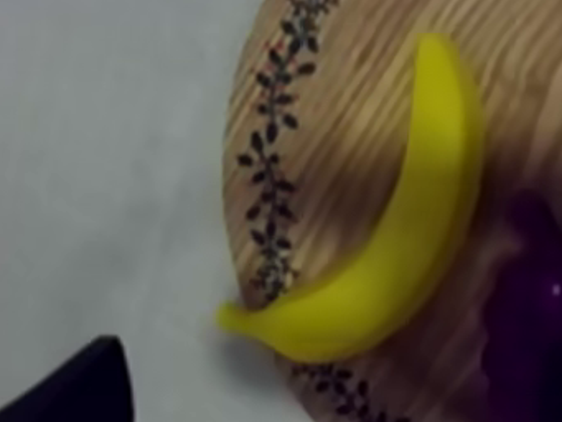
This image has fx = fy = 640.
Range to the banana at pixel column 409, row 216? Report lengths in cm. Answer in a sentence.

It's about 24.1 cm away.

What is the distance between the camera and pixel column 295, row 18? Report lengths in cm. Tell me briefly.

27.7 cm.

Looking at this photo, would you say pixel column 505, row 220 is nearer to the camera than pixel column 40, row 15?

Yes

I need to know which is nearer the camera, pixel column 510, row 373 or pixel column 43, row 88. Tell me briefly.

Pixel column 510, row 373, it seems.

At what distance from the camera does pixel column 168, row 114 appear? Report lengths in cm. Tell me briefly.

Roughly 31.9 cm from the viewpoint.

